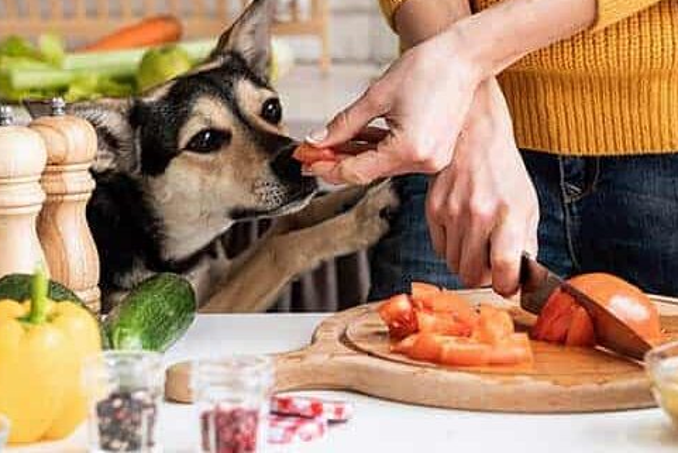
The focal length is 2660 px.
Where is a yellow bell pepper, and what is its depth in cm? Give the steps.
Pixel: (31, 364)
Edge pixels: (20, 442), (44, 273)
Apparent size = √((44 − 20)² + (442 − 273)²) = 171 px
True size ≈ 11.2 cm
Distance from the camera = focal length × true size / apparent size = 2660 × 11.2 / 171 = 174.2 cm
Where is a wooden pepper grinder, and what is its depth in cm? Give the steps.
Pixel: (69, 202)
Edge pixels: (61, 98), (95, 312)
Apparent size = √((95 − 61)² + (312 − 98)²) = 217 px
True size ≈ 16.1 cm
Distance from the camera = focal length × true size / apparent size = 2660 × 16.1 / 217 = 197.4 cm
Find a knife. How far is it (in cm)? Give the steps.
Pixel: (599, 312)
Edge pixels: (522, 271), (647, 352)
Apparent size = √((647 − 522)² + (352 − 271)²) = 149 px
True size ≈ 10.6 cm
Distance from the camera = focal length × true size / apparent size = 2660 × 10.6 / 149 = 189.2 cm
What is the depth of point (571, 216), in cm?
226.0
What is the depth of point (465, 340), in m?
1.87
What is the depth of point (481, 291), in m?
2.10
